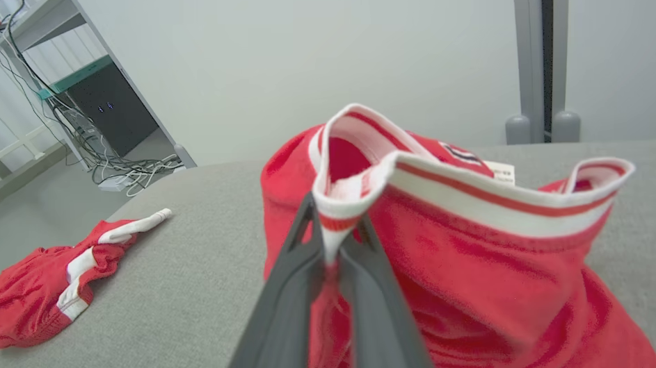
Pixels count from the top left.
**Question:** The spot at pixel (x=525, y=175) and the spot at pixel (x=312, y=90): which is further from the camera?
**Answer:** The spot at pixel (x=312, y=90) is further.

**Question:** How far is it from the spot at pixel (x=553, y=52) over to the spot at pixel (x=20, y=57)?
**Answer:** 192.3 centimeters

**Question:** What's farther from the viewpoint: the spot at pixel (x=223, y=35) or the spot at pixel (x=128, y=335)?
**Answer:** That's the spot at pixel (x=223, y=35).

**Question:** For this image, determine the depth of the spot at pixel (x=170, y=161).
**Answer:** Estimated at 169.3 centimeters.

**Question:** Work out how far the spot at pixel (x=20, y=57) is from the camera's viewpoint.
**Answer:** The camera is 142.0 centimeters from the spot at pixel (x=20, y=57).

